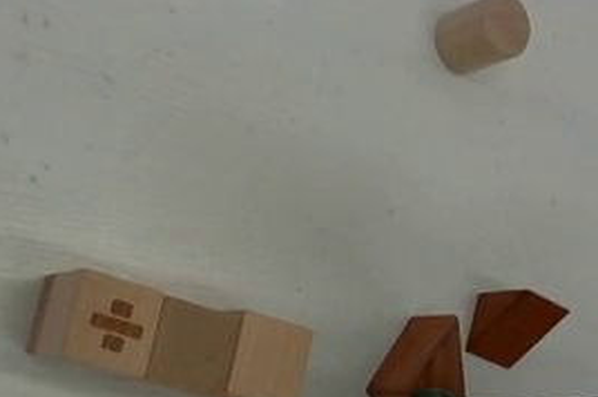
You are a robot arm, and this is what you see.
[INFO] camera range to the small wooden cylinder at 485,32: 38.2 cm.
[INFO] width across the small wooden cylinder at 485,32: 4.1 cm.
